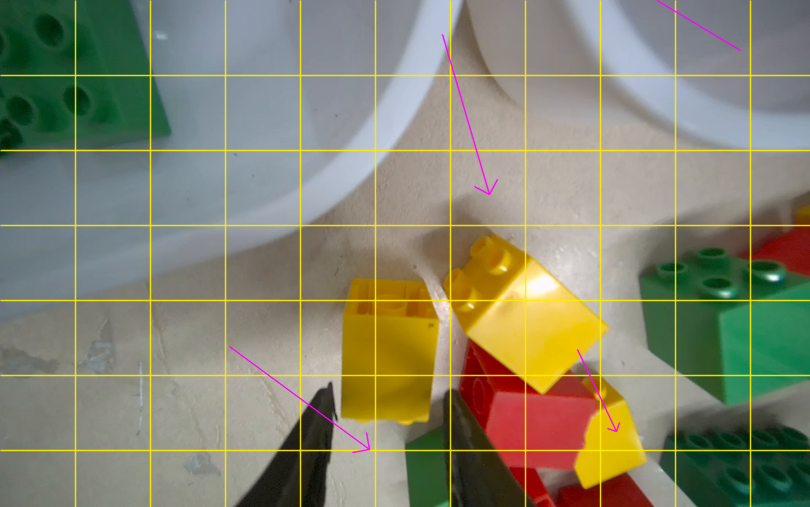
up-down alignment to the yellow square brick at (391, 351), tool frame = 1.4 centimeters up
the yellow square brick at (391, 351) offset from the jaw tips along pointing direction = 1.0 centimeters
